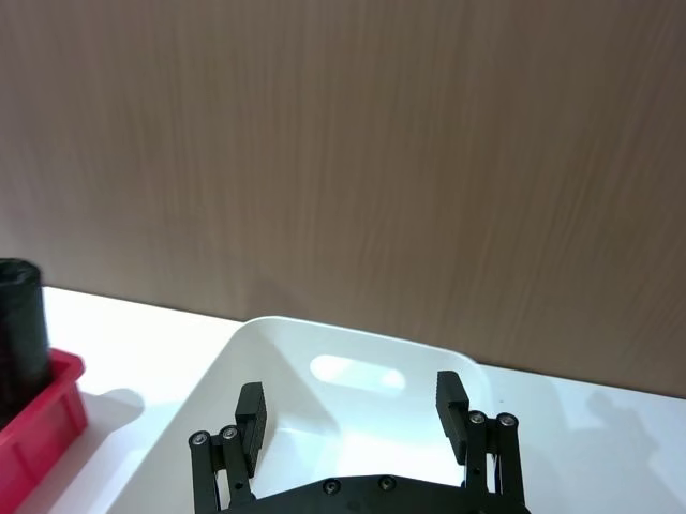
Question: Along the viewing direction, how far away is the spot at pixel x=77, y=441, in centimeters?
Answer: 36.7 centimeters

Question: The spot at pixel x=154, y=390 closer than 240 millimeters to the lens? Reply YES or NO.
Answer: NO

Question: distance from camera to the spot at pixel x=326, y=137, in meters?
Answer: 0.388 meters

